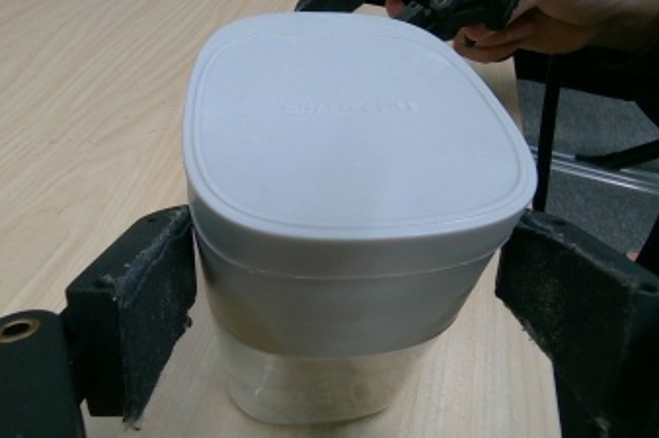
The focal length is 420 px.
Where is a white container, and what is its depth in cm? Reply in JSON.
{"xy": [359, 164], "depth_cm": 7.6}
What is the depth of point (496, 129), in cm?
8.5
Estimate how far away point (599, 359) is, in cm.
6.7
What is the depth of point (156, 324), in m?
0.078
